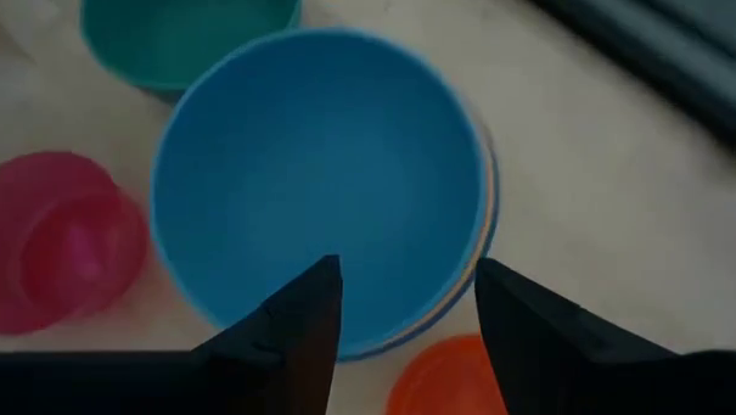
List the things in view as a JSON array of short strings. ["blue bowl", "green container", "pink cup", "orange round object", "black gripper fingers", "pale surface", "dark object in the top right corner"]
What's the distance from my viewpoint to the point at (140, 41)? 299 millimeters, roughly.
How much greater is the camera distance to the point at (211, 332) than to the point at (166, 229)? Around 89 millimeters deeper.
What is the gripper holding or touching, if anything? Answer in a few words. Nothing clearly; its jaws are open.
How far into the scene is the point at (509, 83), counting from the camera? 323 millimeters or so.
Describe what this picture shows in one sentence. A dim, slightly blurry view looks down past two dark gripper fingers at a large blue bowl on a pale surface, with a green container, a pink cup and an orange round object around it.
